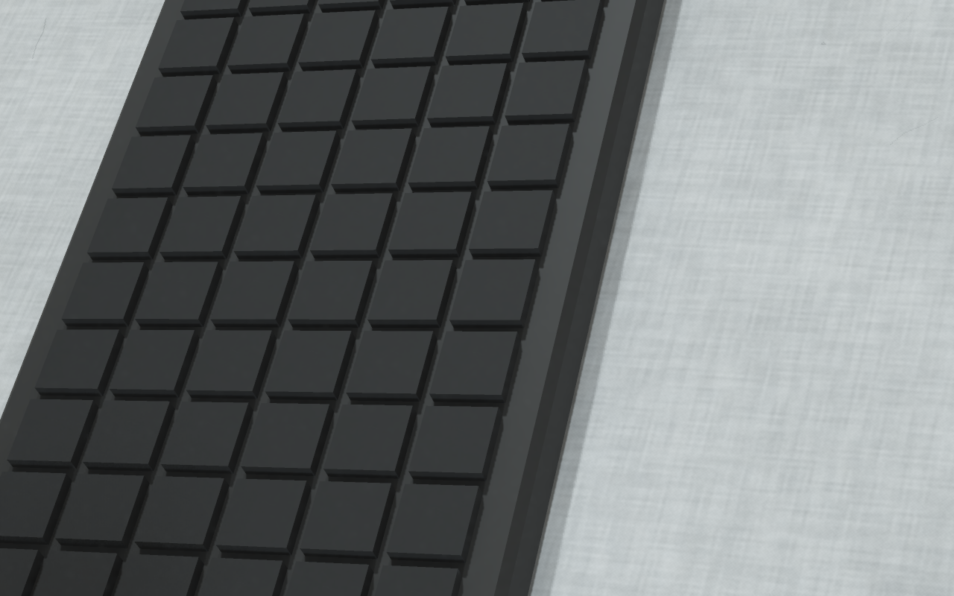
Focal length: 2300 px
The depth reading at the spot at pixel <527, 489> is 18.2 inches.
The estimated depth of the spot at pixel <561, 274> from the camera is 19.3 inches.
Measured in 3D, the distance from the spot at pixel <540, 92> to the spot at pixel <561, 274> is 2.0 inches.
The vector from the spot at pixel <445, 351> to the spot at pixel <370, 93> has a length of 3.2 inches.
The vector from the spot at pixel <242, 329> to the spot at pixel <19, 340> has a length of 2.7 inches.
